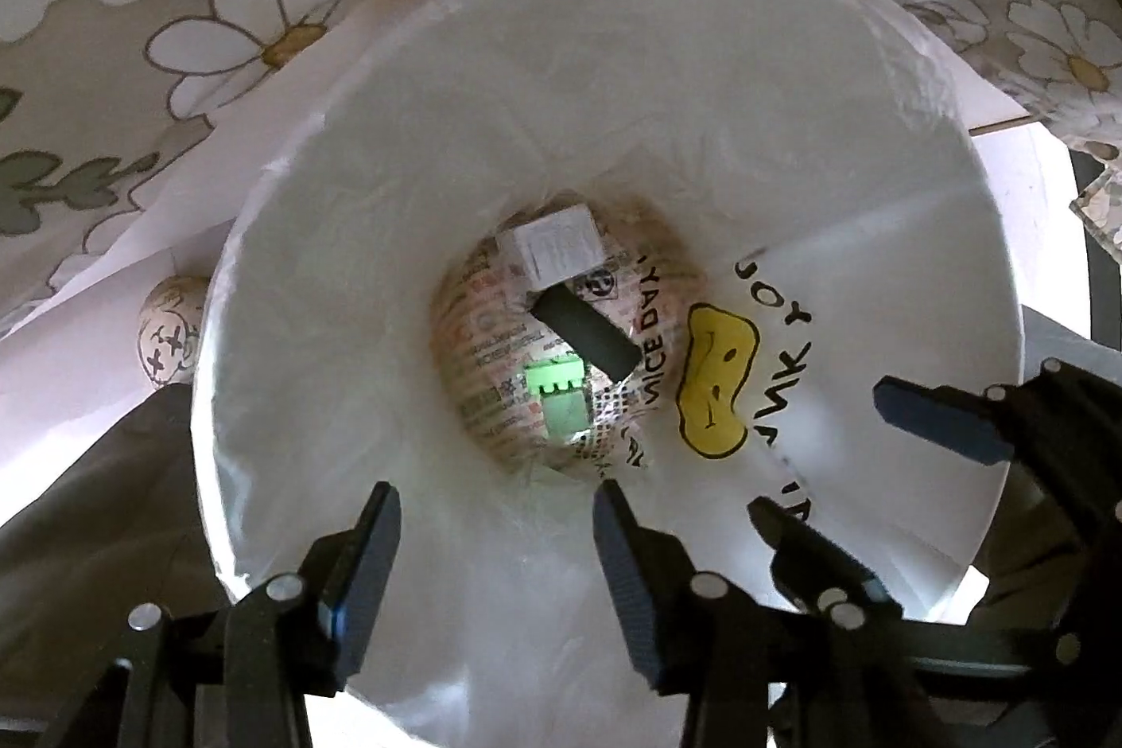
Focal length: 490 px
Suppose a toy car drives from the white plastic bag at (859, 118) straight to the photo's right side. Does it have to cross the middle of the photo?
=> No.
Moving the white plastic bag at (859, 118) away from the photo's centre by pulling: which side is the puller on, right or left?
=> Right.
